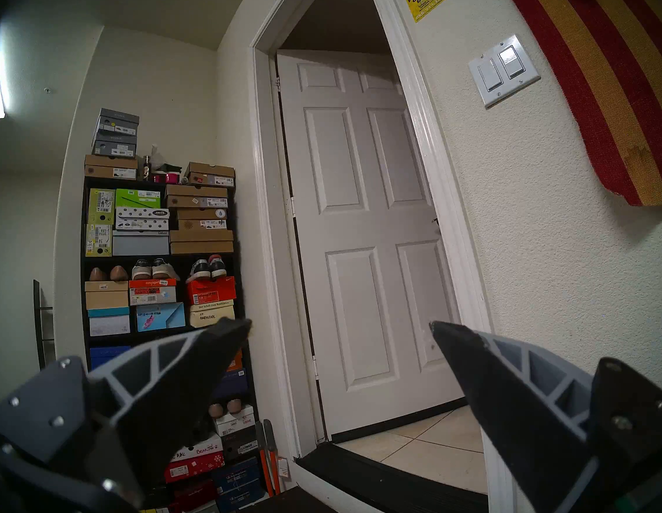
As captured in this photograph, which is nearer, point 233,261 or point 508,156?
point 508,156

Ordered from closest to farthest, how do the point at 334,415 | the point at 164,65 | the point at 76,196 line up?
1. the point at 334,415
2. the point at 76,196
3. the point at 164,65

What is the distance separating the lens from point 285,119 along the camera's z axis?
140.0 cm

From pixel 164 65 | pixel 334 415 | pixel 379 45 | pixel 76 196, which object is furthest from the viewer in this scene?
pixel 164 65

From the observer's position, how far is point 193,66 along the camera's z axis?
1892 millimetres

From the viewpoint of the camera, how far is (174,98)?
175.9 centimetres

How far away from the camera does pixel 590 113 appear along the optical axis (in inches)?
13.60

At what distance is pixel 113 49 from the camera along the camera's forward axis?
5.084ft

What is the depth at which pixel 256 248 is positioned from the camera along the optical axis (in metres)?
1.341

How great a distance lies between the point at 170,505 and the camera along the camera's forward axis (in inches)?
39.99

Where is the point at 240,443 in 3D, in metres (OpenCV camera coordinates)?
(-0.438, 0.904, 1.285)

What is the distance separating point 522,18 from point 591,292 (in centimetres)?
51.8

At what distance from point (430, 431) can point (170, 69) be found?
2643 millimetres

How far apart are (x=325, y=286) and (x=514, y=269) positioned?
2.841 feet

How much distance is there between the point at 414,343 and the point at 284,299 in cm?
61.5

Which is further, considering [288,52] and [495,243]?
[288,52]

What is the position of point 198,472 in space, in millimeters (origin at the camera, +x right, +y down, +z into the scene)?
(-591, 955, 1117)

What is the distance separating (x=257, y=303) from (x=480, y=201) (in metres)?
1.080

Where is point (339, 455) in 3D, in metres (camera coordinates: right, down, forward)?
(0.029, 0.763, 1.021)

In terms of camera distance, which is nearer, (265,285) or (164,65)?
(265,285)

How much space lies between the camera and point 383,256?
1321mm

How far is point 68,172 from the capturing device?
1.308 meters

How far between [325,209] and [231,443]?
1.200 metres
